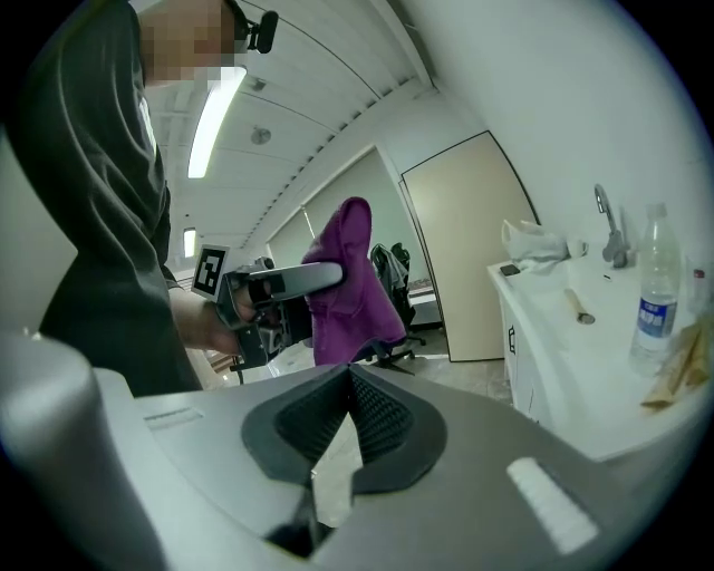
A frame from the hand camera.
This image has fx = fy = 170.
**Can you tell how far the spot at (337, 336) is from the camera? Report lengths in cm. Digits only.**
18

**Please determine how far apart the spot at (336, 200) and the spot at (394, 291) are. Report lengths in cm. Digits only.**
192

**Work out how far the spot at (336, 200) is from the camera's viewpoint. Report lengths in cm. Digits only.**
264

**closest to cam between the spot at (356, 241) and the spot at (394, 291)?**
spot at (356, 241)

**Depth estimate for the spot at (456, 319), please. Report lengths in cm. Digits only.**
128

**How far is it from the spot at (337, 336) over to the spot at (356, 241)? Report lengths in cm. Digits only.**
10

